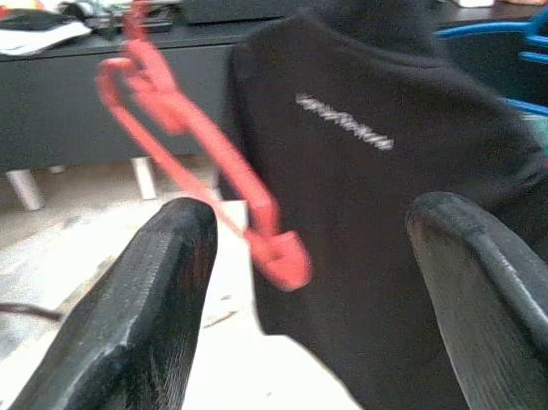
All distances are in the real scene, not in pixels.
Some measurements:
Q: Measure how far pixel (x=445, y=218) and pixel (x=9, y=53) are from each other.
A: 121.0 cm
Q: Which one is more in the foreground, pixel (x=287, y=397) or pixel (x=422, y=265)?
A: pixel (x=422, y=265)
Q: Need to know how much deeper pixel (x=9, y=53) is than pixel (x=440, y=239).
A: 92.3 cm
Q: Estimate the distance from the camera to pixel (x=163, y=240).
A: 7.3 cm
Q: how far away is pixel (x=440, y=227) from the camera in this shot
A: 8.3 cm
